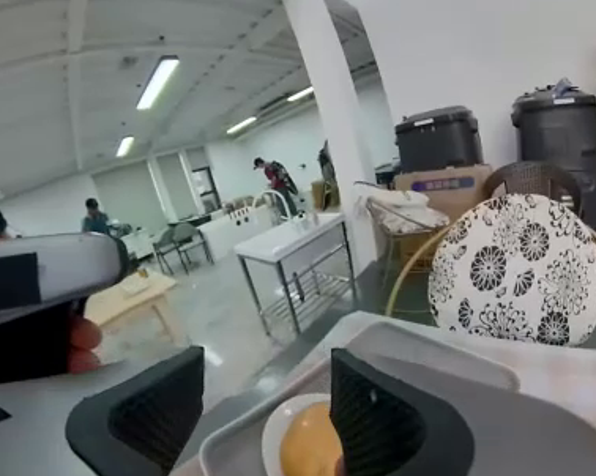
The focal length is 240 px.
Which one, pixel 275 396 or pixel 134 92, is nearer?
pixel 275 396

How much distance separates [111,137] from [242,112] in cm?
273.5

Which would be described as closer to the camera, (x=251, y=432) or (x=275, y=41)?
(x=251, y=432)

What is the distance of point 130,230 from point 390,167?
5.19m

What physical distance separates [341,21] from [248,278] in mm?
2775

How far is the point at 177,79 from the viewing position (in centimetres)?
256.3

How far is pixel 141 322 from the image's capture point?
230.8cm

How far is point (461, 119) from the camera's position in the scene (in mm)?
1294

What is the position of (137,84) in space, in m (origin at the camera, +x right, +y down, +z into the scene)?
(-1.912, -1.941, 2.208)

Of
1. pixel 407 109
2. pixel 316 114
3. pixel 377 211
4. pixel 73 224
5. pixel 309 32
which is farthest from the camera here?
pixel 316 114

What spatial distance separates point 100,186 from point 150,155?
135.3 cm

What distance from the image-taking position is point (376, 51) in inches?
75.85

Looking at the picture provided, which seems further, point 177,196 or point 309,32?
point 177,196

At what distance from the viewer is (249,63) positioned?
9.614ft

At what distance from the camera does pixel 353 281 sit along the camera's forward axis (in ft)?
5.71

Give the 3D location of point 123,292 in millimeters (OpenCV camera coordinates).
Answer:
(-1194, 389, 1352)

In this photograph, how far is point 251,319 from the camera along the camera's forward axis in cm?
210.0

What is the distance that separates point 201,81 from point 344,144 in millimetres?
2665

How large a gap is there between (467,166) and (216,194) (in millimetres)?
4864

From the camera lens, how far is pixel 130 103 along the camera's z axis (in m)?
2.54

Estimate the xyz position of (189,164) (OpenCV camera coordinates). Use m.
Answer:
(-2.374, -1.660, 4.795)

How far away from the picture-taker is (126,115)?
2.83 metres

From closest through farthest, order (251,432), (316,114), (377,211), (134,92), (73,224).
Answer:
(251,432)
(377,211)
(134,92)
(73,224)
(316,114)
